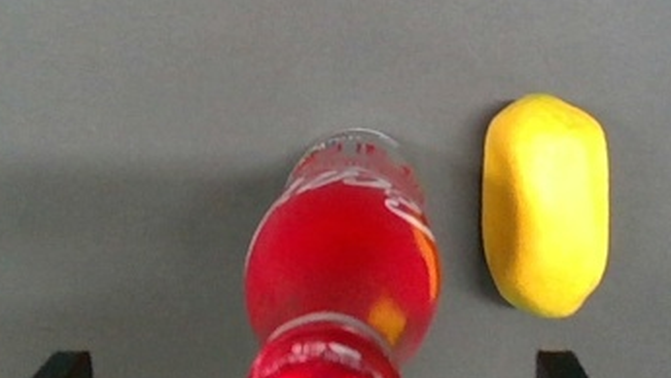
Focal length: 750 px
- To get the bottle at <341, 264> sharp after focusing on the lemon, would the focus have to move closer in?
= yes
- To increase the gap between the bottle at <341, 264> and the lemon by moving only the bottle at <341, 264>, do I sweep it right or left in the image?
= left
- An arrow drawn on the photo from the bottle at <341, 264> to the lemon points which way horizontally, right or left?
= right
- In a top-to-bottom list of what's in the photo, would the lemon be placed after the bottle at <341, 264>?
= no
